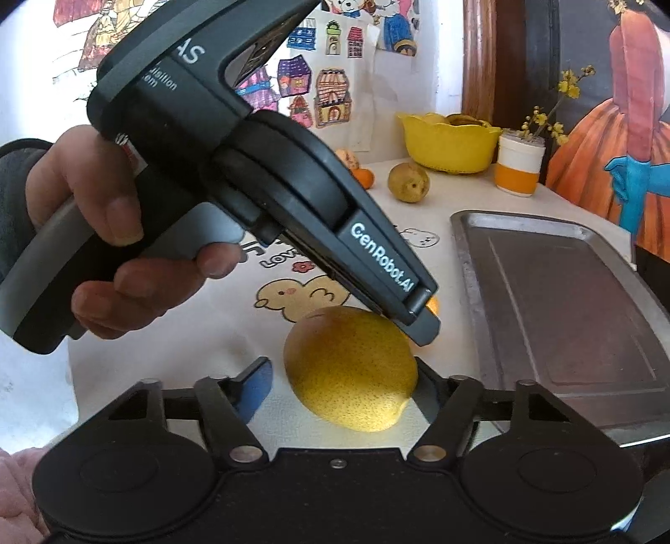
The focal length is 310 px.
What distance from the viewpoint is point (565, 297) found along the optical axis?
216 millimetres

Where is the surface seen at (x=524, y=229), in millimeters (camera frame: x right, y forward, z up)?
(223, 323, 72)

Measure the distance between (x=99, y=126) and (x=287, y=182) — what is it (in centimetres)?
6.7

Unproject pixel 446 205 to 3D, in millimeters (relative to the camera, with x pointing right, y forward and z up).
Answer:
(144, 392, 112)

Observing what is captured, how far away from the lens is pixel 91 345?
0.17 metres

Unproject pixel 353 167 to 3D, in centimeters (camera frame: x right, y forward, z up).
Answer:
(2.2, 44.0, 18.1)

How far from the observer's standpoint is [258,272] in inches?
10.04

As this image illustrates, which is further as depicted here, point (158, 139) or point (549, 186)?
point (549, 186)

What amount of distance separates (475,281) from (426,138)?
0.37 meters

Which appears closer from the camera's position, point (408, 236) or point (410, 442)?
point (410, 442)

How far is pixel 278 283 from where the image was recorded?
243 millimetres

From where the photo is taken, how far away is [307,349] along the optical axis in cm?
12.4

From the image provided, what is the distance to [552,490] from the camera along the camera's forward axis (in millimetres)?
38

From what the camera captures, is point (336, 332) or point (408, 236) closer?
point (336, 332)

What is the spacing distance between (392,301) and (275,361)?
9.9 centimetres

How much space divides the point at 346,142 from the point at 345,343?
47.7cm

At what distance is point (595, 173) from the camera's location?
55.7 centimetres

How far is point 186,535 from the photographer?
0.03 m

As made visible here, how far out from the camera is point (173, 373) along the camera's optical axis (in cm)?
16.5

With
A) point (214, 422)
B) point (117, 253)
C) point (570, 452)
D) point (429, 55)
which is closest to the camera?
point (570, 452)

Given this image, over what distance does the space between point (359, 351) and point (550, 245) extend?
298mm

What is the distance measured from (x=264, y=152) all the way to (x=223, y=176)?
17mm

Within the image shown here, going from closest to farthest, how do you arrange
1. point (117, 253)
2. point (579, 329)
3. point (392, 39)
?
point (117, 253) < point (579, 329) < point (392, 39)
